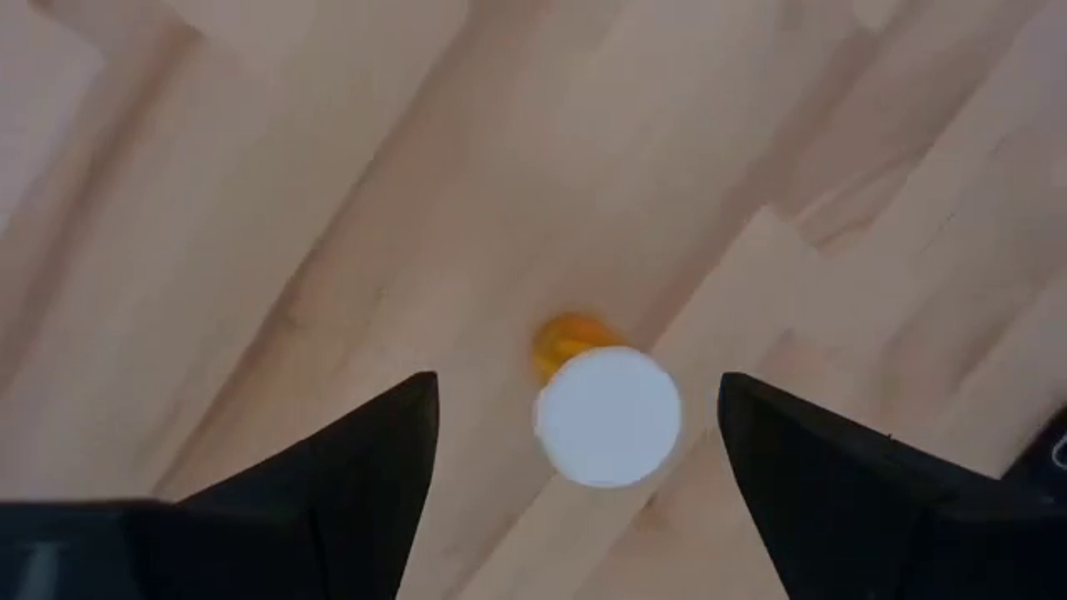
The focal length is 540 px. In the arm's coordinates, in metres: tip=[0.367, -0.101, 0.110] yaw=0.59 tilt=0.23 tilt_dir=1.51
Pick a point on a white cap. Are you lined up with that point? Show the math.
White cap: at (609, 400)
Going straight down, the gripper lands at: (523, 304)
Offset right in the picture ~ 0.019 m
Offset up in the picture ~ -0.020 m
Picture right, in the arm's axes = (cos(yaw), sin(yaw)) = (cos(0.59), sin(0.59)) = (0.831, 0.556)
Picture up, in the arm's axes = (-sin(yaw), cos(yaw)) = (-0.556, 0.831)
Move = offset right * picture right + offset up * picture up = 0.019 * (0.831, 0.556) + (-0.020) * (-0.556, 0.831) = (0.027, -0.006) m
Target = tip + move = (0.367, -0.101) + (0.027, -0.006) = (0.394, -0.107) m
Distance to move = sqrt(0.027**2 + (-0.006)**2) = 0.028 m
Lined up (within 0.02 m)? 0.028 >= 0.02, so no
